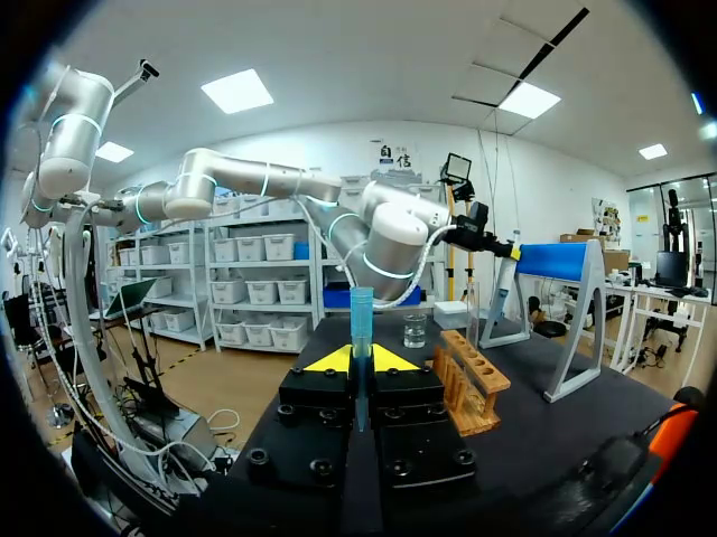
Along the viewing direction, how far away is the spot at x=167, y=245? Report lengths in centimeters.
approximately 222.4 centimeters
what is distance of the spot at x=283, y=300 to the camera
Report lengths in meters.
approximately 2.147 meters
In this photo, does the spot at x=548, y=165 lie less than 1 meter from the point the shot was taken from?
no
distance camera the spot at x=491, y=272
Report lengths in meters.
approximately 2.543 meters
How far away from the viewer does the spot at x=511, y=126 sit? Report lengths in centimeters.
approximately 230.6 centimeters
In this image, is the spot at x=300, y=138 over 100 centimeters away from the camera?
yes
